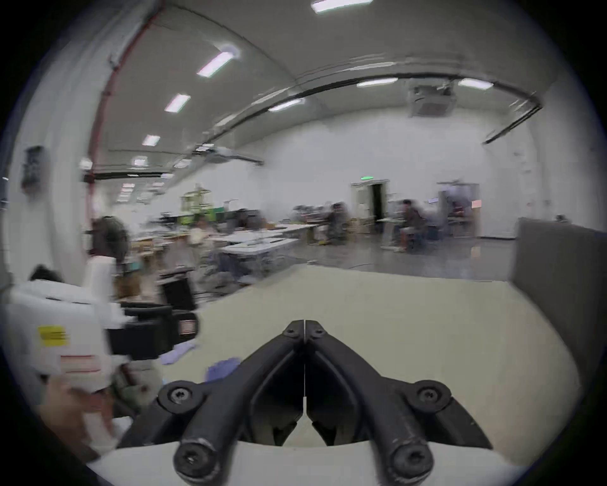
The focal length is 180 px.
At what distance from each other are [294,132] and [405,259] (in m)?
7.69

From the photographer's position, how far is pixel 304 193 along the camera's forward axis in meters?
8.14

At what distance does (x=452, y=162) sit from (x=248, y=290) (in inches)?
302.19

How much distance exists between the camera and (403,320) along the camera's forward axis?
0.72m

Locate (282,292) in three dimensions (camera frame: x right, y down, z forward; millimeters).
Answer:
(-136, 322, 1152)

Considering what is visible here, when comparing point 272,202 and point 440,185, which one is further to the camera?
point 272,202

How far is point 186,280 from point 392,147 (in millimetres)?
7552

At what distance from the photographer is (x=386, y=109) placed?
551.6cm

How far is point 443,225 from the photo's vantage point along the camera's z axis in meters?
5.42

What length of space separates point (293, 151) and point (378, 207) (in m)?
4.82

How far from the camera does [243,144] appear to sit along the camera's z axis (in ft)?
30.96

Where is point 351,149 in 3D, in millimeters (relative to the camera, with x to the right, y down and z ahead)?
(2009, -3883, 6674)

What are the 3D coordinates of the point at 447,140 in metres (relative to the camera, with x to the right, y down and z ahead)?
(5.455, -3.901, 4.616)

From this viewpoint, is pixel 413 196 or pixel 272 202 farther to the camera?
pixel 272 202

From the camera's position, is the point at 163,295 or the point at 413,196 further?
the point at 413,196

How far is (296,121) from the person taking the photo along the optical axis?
7.14 meters

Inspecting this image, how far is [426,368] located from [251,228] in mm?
2839

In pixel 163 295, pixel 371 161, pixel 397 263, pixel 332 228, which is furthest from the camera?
pixel 371 161

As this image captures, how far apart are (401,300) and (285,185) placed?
8.45 meters

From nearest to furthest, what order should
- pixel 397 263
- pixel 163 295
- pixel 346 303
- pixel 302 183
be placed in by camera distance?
pixel 346 303 → pixel 163 295 → pixel 397 263 → pixel 302 183

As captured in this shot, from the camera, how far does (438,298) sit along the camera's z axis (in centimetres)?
83.7

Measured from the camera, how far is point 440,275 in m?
2.34

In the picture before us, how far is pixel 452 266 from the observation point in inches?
104.37
